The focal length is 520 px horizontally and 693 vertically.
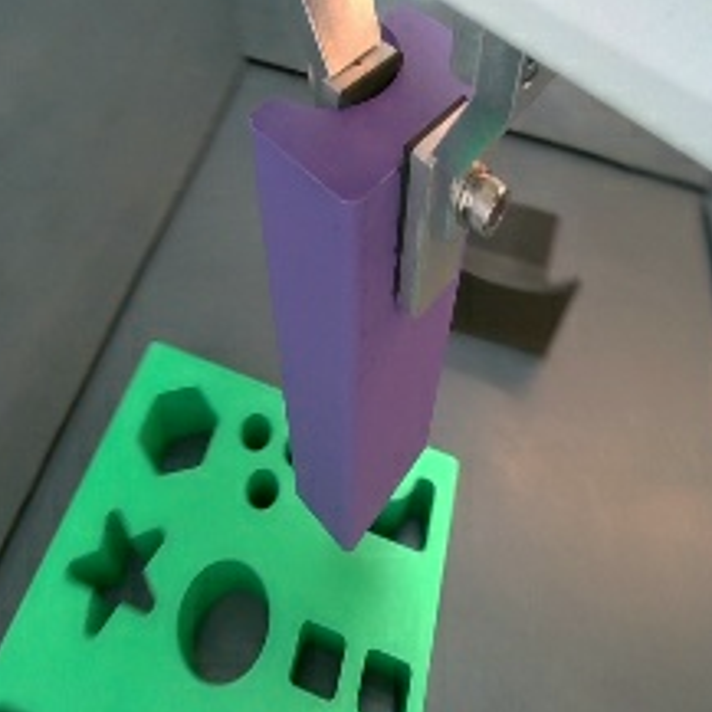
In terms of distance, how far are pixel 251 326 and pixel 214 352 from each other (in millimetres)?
35

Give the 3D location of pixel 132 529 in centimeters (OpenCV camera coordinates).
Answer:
(-13.6, 7.9, 31.2)

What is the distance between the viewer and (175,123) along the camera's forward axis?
49.0 cm

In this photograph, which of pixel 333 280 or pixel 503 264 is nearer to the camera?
pixel 333 280

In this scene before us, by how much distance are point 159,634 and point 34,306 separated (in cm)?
19.6

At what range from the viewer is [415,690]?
0.933 feet

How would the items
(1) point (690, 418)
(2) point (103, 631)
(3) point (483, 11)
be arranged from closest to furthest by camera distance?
(3) point (483, 11)
(2) point (103, 631)
(1) point (690, 418)

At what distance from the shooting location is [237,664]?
32.5 cm

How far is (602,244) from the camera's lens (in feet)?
1.695

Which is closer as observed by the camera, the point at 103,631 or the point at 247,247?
the point at 103,631

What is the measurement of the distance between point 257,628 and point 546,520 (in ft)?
0.712

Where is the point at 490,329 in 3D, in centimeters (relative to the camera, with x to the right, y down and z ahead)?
(11.7, -1.7, 44.5)

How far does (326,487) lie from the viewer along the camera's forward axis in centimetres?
20.7

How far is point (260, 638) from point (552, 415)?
10.38 inches

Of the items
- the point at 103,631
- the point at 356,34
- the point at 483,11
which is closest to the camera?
the point at 483,11

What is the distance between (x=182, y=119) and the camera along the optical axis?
0.499 metres

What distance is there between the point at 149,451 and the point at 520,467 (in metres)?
0.277

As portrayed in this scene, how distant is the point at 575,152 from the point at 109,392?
0.515m

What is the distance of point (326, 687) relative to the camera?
0.322m

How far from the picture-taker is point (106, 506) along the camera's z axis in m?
0.317

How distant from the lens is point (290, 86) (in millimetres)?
595

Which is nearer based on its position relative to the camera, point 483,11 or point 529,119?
point 483,11

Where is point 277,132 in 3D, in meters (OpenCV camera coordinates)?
(-0.018, -0.038, 0.117)
